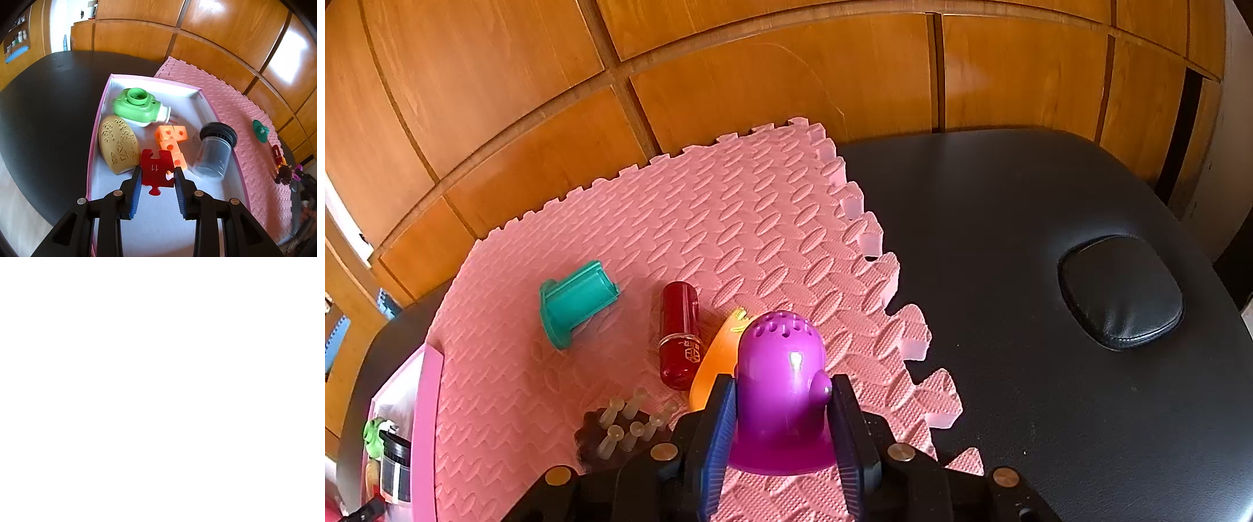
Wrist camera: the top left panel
(1) Determine whether the black lid @ (219, 129) or pixel (197, 135) is closer to the camera.
Solution: The black lid @ (219, 129).
(2) Which is closer to where the photo was taken from, pixel (124, 60) or the pink-rimmed box @ (99, 116)?
Solution: The pink-rimmed box @ (99, 116).
(3) How far away does pixel (175, 176) sit from the point where this was shot (centimetres)? A rough figure will do.
Solution: Roughly 11 cm.
(4) Is pixel (187, 65) nearer the camera than pixel (159, 127), or is it the reverse?
Solution: Pixel (159, 127).
